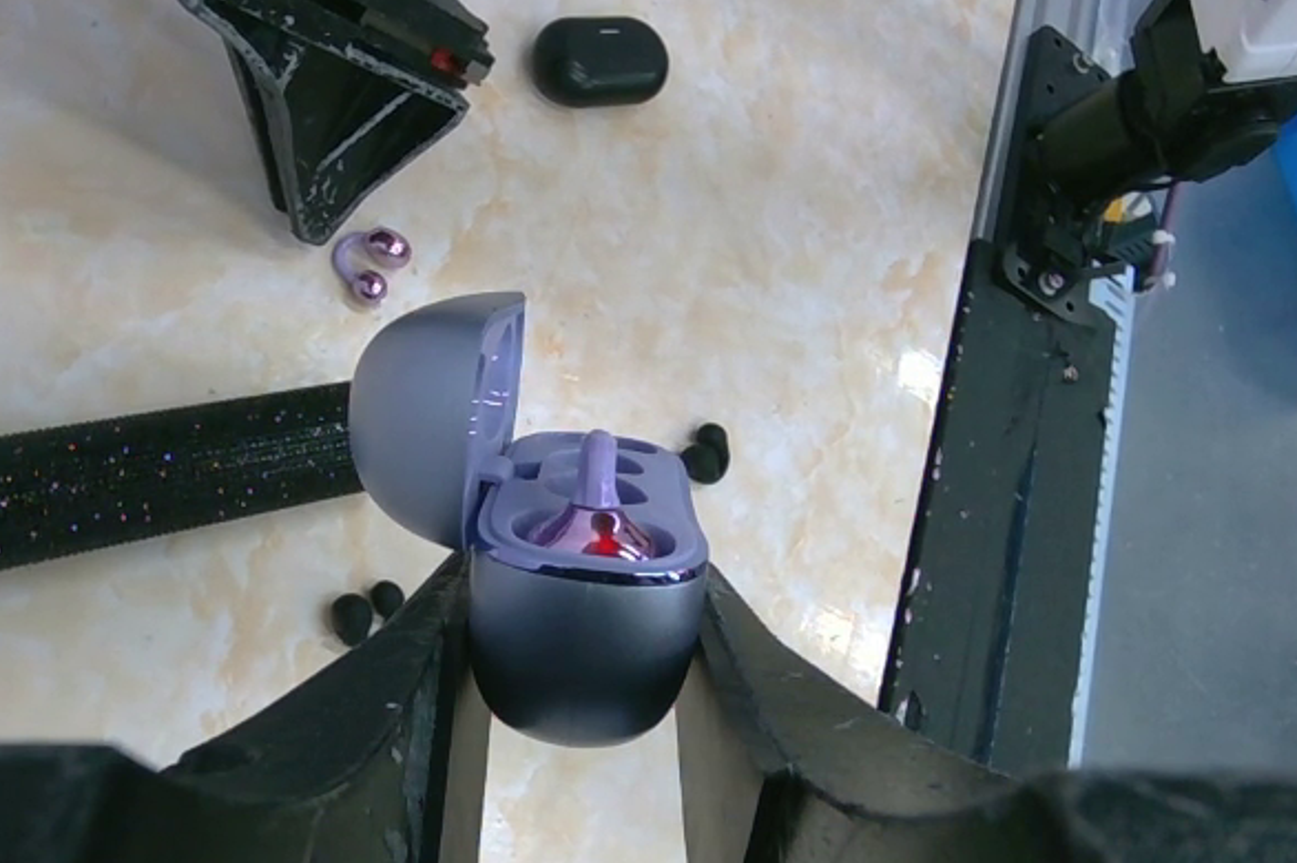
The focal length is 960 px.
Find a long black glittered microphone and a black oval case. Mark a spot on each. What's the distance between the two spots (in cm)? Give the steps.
Long black glittered microphone: pixel (25, 501), depth ≈ 26.9 cm
Black oval case: pixel (598, 60), depth ≈ 41.5 cm
Gap in the image plane ≈ 24.8 cm
Depth gap = 41.5 - 26.9 = 14.6 cm
Distance = √(gap in the image plane² + depth gap²) = √(24.8² + 14.6²) = 28.8 cm
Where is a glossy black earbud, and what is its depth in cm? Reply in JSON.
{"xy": [709, 454], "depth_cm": 41.3}
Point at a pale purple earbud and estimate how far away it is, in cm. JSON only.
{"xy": [598, 510], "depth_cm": 10.5}
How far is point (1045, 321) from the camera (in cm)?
54.6
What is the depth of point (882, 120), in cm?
52.6
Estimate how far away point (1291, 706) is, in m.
0.57
